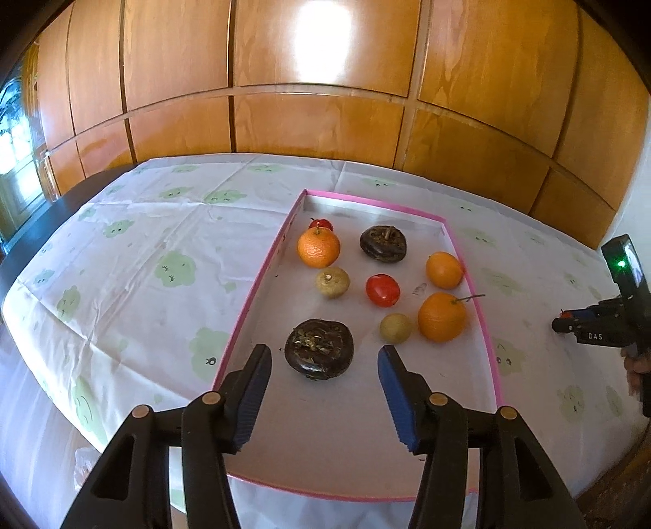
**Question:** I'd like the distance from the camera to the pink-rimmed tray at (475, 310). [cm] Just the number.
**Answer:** 19.1

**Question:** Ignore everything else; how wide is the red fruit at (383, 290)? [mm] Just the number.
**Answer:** 27

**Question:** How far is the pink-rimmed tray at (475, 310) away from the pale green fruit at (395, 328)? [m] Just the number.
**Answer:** 0.083

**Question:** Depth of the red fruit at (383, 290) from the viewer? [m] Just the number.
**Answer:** 0.200

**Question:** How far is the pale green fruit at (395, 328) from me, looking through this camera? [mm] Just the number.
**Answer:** 178

